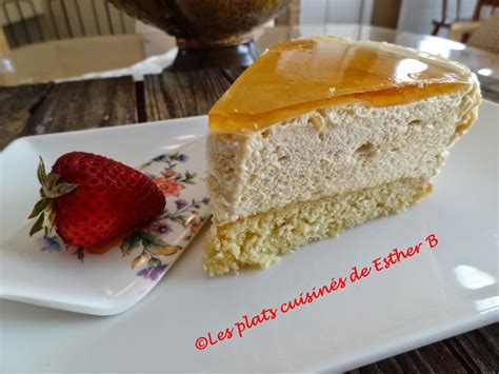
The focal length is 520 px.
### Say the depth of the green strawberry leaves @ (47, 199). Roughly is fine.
~163 millimetres

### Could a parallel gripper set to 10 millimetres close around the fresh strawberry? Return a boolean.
False

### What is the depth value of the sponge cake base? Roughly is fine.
~184 millimetres

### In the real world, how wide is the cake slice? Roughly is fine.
~66 millimetres

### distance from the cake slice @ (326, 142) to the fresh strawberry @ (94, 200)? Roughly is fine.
~77 millimetres

